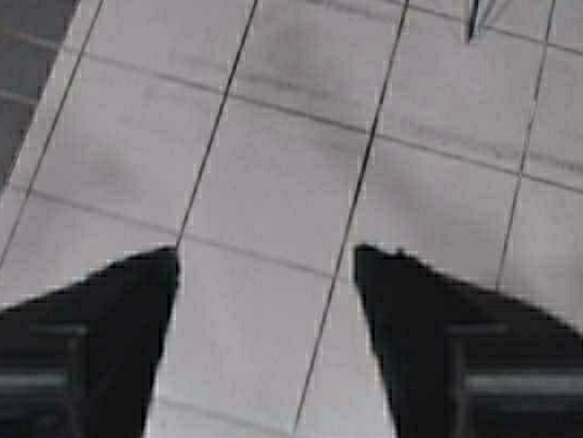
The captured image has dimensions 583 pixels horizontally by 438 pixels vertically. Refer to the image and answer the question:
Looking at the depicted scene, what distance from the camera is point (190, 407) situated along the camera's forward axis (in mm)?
1214

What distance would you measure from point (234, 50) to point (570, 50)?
64.8 centimetres

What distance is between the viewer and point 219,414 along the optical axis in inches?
47.78

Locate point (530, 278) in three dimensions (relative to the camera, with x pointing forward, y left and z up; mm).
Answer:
(1297, -430, -107)

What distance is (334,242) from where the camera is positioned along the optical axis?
1290 millimetres

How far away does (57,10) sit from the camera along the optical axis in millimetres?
1361

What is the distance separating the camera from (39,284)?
1246 millimetres

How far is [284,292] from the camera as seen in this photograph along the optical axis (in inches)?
49.80

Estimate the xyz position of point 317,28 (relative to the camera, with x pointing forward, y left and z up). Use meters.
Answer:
(1.383, -0.050, 0.364)

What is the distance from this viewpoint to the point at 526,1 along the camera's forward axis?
4.664 ft

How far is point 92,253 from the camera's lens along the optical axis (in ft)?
4.140

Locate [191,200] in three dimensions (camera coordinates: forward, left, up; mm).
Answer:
(1293, 180, 33)

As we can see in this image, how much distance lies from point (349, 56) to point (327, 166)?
221 millimetres

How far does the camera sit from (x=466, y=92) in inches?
53.95

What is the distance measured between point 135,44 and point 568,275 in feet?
2.965

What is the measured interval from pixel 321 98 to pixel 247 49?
0.556 feet

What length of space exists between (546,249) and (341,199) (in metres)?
0.383

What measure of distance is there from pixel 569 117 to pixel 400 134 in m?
0.327
